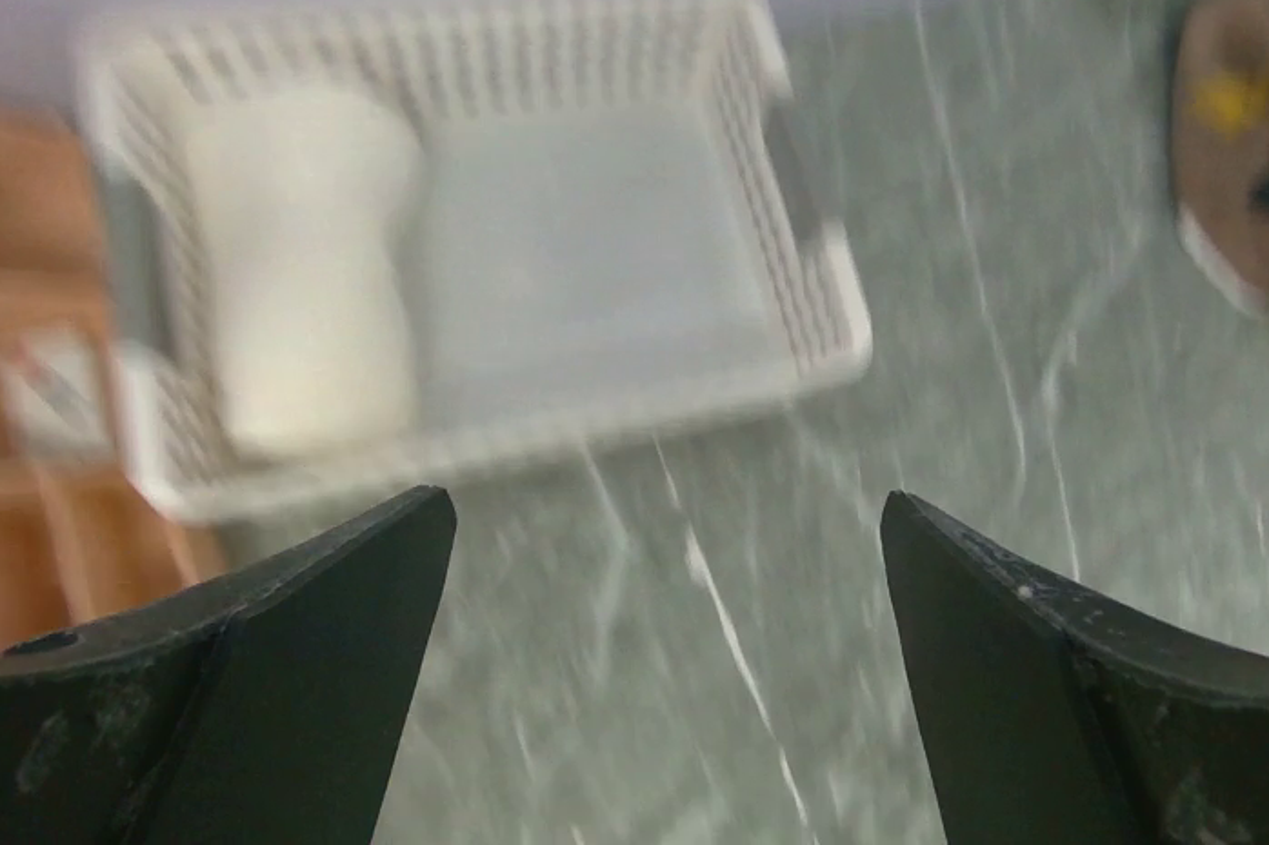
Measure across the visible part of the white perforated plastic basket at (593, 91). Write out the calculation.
Real size ≈ 29.5 cm
Edge pixels: (114, 274), (806, 183)
Size in the image = sqrt((806 - 114)^2 + (274 - 183)^2) = 698 px
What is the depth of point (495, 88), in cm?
40.2
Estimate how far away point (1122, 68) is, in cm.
53.4
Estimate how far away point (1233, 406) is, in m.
0.479
